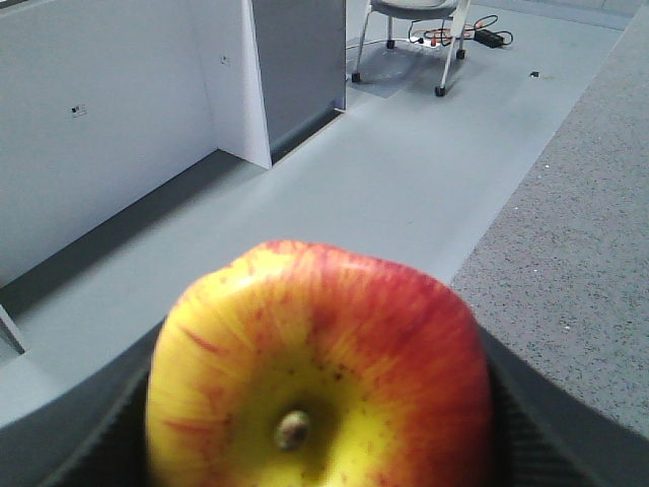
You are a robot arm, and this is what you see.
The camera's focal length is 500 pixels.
From the viewpoint of this shot, is the spot at pixel x=305, y=67 under 900 mm away?
(a) Yes (b) No
(b) No
How long would a straight line from the spot at pixel x=645, y=194 to the spot at pixel x=305, y=67 be?
(a) 1734 mm (b) 4284 mm (c) 2726 mm (d) 1103 mm
(a) 1734 mm
please estimate depth for the spot at pixel x=411, y=184
(a) 4135 mm (b) 557 mm (c) 2119 mm (d) 1086 mm
(c) 2119 mm
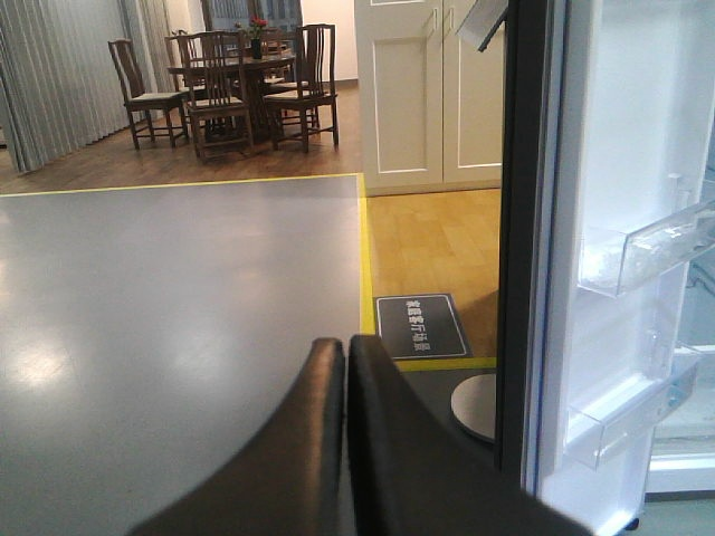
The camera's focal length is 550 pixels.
From the viewpoint of this shot, is the spot at pixel x=566, y=25 under 900 mm away?
(a) Yes (b) No
(a) Yes
How long would a straight line from the spot at pixel x=83, y=482 to the spot at pixel x=29, y=498 be?
(a) 187 mm (b) 84 mm (c) 125 mm
(c) 125 mm
please estimate depth for the spot at pixel x=75, y=507
(a) 1343 mm (b) 2813 mm (c) 5890 mm
(a) 1343 mm
